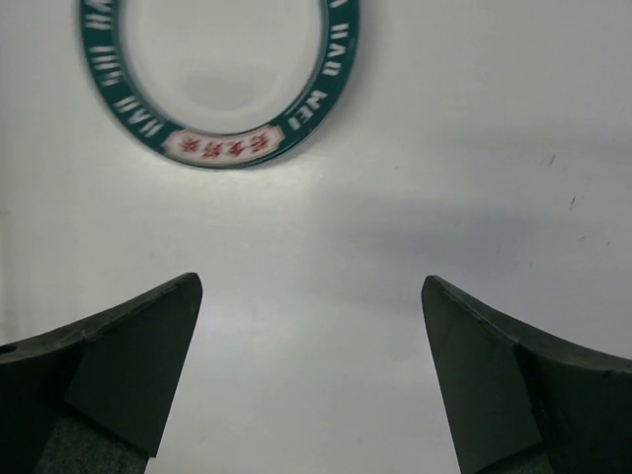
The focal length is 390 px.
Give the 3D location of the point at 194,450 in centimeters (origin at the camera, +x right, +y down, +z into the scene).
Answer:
(-11.6, 19.5, 35.8)

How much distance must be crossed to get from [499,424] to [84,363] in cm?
8.9

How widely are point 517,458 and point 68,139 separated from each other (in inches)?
14.16

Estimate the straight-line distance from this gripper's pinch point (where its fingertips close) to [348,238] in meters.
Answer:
0.163

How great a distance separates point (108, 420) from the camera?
0.292 feet

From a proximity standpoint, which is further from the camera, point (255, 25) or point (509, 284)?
point (509, 284)

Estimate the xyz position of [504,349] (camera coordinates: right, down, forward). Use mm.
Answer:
(39, 23, 81)

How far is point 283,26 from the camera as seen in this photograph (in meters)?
0.270

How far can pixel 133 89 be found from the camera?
279 millimetres

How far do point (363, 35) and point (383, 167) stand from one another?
0.318ft

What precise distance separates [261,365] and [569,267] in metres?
0.264

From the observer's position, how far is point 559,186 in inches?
11.30

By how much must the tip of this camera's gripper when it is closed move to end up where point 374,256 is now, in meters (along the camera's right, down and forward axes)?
(0.050, -0.006, 0.160)

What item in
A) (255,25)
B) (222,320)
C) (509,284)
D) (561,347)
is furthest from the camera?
(222,320)

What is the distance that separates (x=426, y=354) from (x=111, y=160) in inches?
11.94

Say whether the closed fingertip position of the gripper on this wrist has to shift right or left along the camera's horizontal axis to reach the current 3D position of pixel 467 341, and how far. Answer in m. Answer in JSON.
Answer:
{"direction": "right", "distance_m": 0.045}

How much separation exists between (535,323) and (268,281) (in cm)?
22.0

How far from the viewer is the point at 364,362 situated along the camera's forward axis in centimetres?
32.7

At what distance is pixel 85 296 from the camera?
337 mm

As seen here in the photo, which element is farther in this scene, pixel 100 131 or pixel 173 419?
pixel 173 419

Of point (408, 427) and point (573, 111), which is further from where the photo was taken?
point (408, 427)

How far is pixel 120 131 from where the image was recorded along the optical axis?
0.306 metres

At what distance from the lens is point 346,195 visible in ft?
0.991

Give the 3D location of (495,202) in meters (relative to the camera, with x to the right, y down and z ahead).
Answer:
(0.135, -0.028, 0.293)

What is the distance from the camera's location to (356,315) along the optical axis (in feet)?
1.050

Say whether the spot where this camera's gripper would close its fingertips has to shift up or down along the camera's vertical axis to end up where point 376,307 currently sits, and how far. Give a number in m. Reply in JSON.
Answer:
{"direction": "down", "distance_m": 0.037}

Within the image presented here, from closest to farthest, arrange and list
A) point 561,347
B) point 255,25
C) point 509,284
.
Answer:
point 561,347 → point 255,25 → point 509,284
